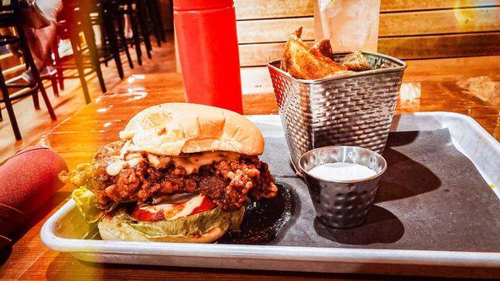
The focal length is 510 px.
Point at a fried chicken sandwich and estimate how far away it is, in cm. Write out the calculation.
Location: (173, 176)
Endpoints: (75, 199), (262, 151)
Apparent size = √((262 - 75)² + (199 - 151)²) = 193 px
True size ≈ 14.2 cm
Distance = focal length · true size / apparent size = 510 · 14.2 / 193 = 37.5 cm
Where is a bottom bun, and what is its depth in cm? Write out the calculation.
Location: (133, 235)
Endpoints: (100, 230), (218, 239)
Apparent size = √((218 - 100)² + (239 - 230)²) = 118 px
True size ≈ 8.4 cm
Distance = focal length · true size / apparent size = 510 · 8.4 / 118 = 36.3 cm
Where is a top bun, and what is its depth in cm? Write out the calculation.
Location: (192, 130)
Endpoints: (122, 130), (262, 135)
Apparent size = √((262 - 122)² + (135 - 130)²) = 140 px
True size ≈ 10.5 cm
Distance = focal length · true size / apparent size = 510 · 10.5 / 140 = 38.2 cm
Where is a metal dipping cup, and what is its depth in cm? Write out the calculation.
Location: (342, 192)
Endpoints: (340, 146), (345, 228)
Apparent size = √((345 - 340)² + (228 - 146)²) = 82 px
True size ≈ 5.8 cm
Distance = focal length · true size / apparent size = 510 · 5.8 / 82 = 36.1 cm
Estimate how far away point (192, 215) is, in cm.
36.1
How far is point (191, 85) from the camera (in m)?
0.499
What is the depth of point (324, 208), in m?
0.365
